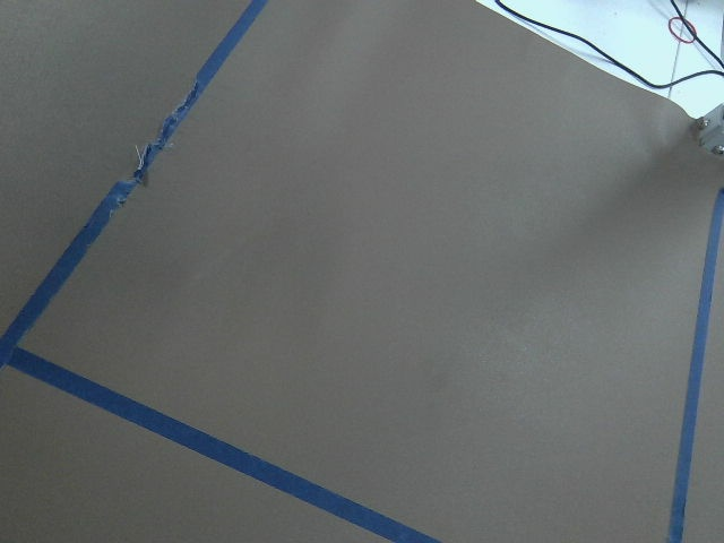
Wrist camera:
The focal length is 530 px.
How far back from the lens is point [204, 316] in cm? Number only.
30.1
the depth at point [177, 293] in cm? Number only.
30.2
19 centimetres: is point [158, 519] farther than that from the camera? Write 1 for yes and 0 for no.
1
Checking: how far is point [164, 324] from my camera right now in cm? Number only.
29.4
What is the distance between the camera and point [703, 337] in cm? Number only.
38.3
